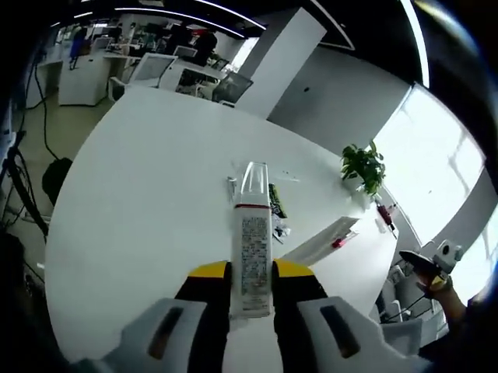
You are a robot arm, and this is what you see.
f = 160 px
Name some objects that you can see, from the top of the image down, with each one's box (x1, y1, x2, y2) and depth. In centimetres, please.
mesh office chair: [129, 53, 177, 88]; 94.4 cm
mesh office chair: [211, 58, 230, 71]; 282.4 cm
white desk: [159, 60, 226, 92]; 152.4 cm
mesh office chair: [212, 71, 254, 106]; 180.7 cm
green potted plant: [342, 141, 385, 200]; 86.1 cm
green snack packet: [268, 183, 287, 218]; 44.5 cm

